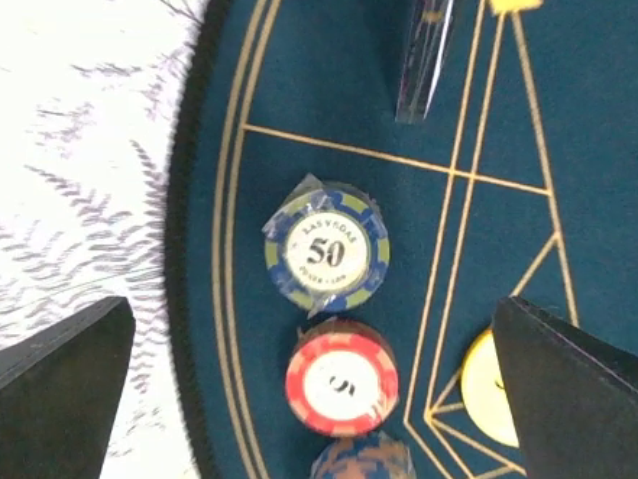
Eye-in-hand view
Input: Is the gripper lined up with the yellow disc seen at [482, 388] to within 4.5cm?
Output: No
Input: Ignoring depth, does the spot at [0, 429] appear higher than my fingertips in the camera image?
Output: No
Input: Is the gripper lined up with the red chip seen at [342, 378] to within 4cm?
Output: No
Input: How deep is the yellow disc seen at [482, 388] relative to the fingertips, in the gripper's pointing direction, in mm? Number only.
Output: 18
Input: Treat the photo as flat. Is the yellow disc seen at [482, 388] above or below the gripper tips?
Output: Below
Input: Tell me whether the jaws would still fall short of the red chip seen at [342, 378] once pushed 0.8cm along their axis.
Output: Yes
